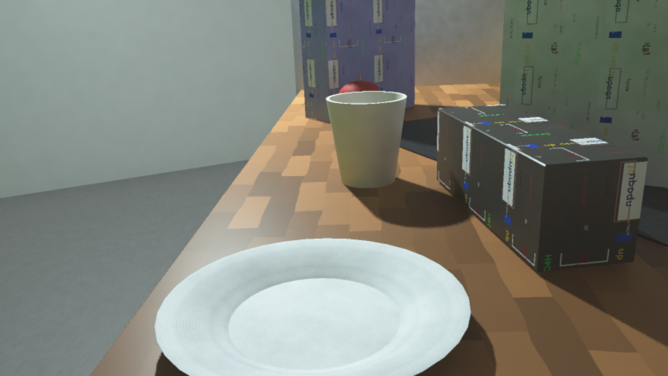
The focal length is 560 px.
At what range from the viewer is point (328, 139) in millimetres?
770

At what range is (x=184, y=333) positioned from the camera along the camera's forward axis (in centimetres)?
29.2

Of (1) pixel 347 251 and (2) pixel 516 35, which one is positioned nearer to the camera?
(1) pixel 347 251

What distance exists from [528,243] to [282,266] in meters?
0.16

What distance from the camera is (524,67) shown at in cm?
55.2

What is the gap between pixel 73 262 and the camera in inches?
96.61

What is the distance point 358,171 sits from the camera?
55.0 cm

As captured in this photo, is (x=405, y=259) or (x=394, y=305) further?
(x=405, y=259)

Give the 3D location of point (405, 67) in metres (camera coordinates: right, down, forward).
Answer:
(0.120, -0.203, 0.949)

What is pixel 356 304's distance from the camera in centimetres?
33.1

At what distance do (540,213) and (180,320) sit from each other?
8.89 inches

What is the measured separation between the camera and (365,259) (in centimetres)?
37.3

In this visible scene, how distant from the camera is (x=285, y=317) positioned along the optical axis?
32.1 cm

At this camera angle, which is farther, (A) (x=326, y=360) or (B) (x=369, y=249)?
(B) (x=369, y=249)

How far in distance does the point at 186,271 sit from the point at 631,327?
0.28m

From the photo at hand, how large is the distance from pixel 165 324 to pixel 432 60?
102.6 centimetres

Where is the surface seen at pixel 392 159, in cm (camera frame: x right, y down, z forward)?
(5.8, -2.8, 55.3)
